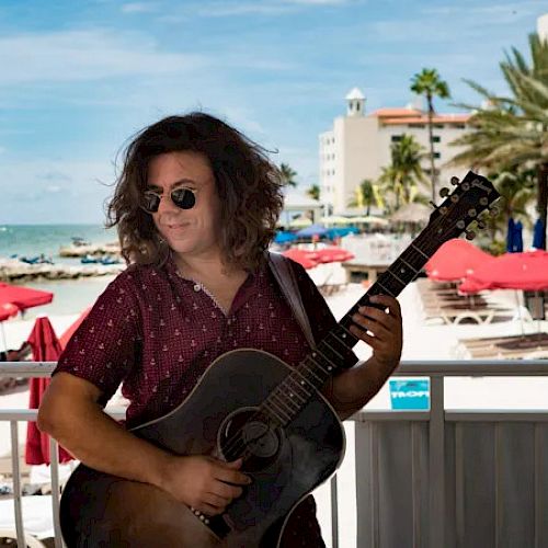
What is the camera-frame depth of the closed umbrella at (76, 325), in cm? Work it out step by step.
Opposite edges: (90, 306), (61, 347)
Physical size across the line of sight ≈ 41.2 cm
Apparent size = √((90 − 61)² + (347 − 306)²) = 50 px
Focal length ≈ 900 px
Depth = focal length × physical size ÷ apparent size = 900 × 41.2 ÷ 50 = 741.6 cm
